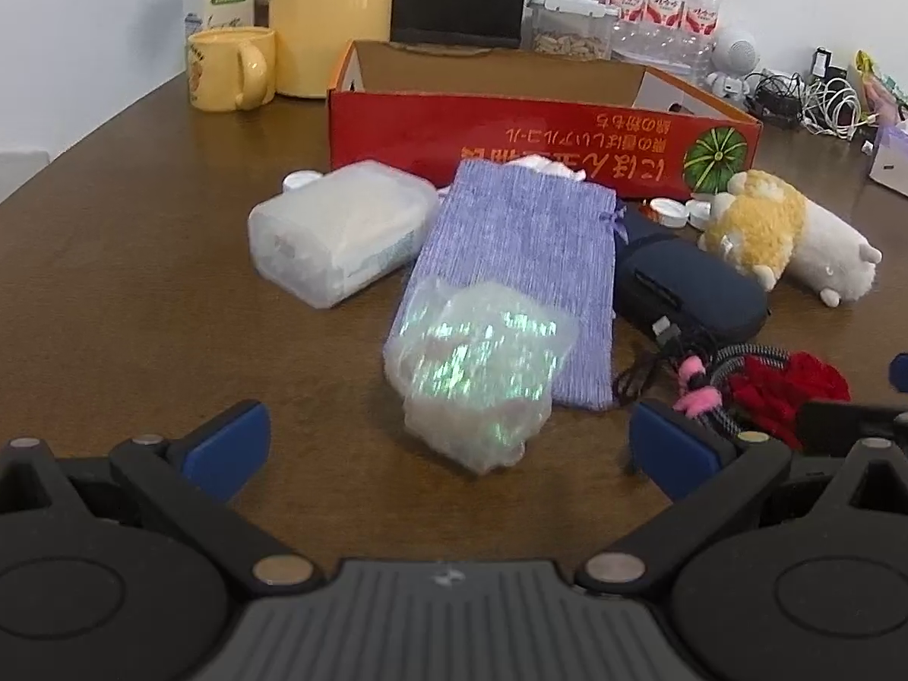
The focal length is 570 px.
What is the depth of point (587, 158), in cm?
39.1
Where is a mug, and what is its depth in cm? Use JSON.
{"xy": [228, 69], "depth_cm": 51.7}
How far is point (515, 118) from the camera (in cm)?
37.0
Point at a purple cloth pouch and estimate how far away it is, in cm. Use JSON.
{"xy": [524, 259], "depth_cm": 28.5}
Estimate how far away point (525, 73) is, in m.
0.577
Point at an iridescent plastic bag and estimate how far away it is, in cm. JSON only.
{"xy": [479, 365], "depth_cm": 17.4}
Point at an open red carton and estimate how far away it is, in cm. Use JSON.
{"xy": [532, 145], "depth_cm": 38.1}
